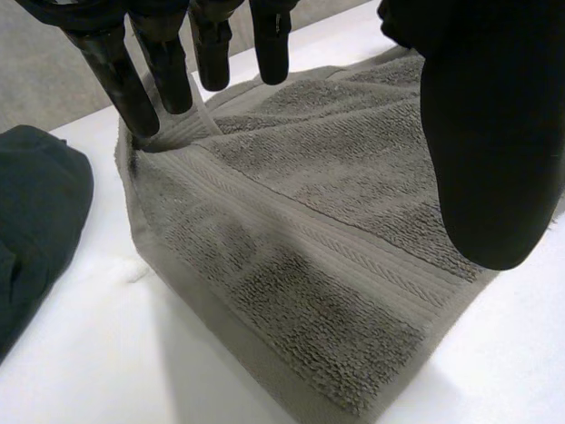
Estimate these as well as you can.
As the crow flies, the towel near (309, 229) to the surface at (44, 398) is 173 mm.
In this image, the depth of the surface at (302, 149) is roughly 279 mm.
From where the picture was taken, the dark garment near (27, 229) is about 301 mm away.
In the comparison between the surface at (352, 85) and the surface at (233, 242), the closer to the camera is the surface at (233, 242).
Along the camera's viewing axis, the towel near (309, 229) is 221 mm out.
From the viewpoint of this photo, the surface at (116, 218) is 322 mm away.
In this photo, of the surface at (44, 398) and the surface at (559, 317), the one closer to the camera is the surface at (559, 317).
